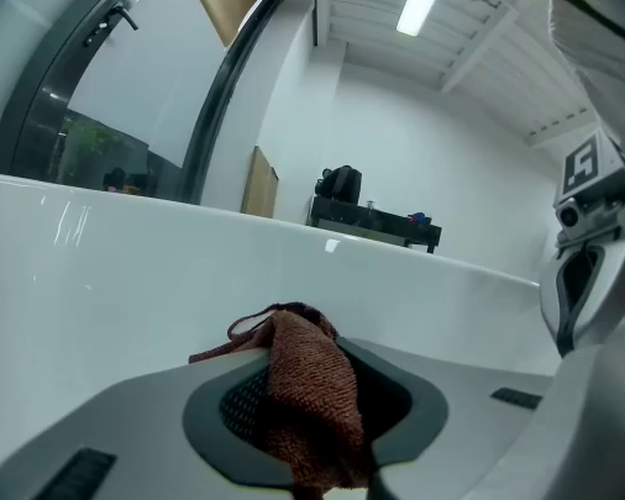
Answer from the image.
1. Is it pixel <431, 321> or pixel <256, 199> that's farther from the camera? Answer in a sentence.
That's pixel <256, 199>.
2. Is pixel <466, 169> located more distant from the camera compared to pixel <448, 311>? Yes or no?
Yes
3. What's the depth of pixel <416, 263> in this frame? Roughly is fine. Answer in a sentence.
It's about 12 centimeters away.
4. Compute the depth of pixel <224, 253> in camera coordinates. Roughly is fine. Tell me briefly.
12 centimeters.
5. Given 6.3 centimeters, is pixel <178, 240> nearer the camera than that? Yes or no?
No
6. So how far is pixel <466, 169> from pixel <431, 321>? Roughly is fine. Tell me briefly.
roughly 250 centimeters
